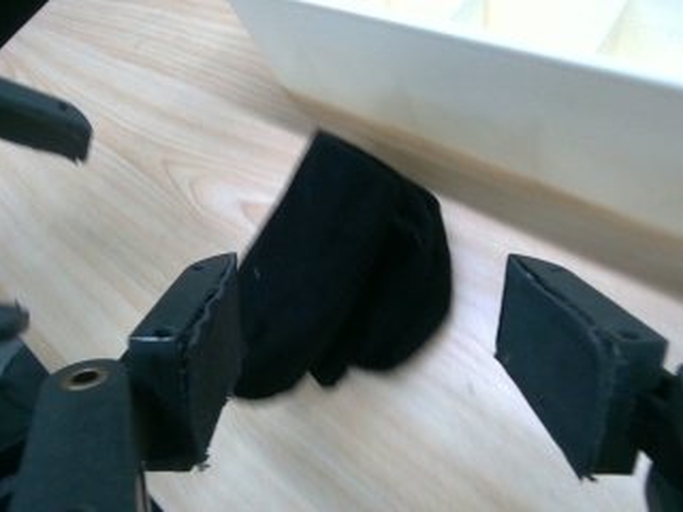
Input: Could you tell me whether the black cloth @ 344,269 would fit into a gap 200 mm wide?
A) Yes
B) No
Output: A
